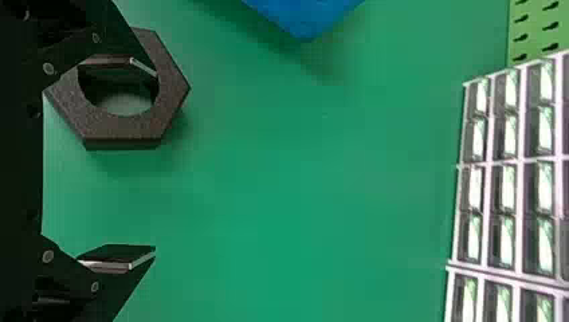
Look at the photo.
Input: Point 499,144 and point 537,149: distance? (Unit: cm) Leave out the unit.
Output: 5.1
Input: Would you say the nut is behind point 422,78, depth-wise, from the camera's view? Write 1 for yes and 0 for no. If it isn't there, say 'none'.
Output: 0
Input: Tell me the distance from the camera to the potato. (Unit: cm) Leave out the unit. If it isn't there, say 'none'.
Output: none
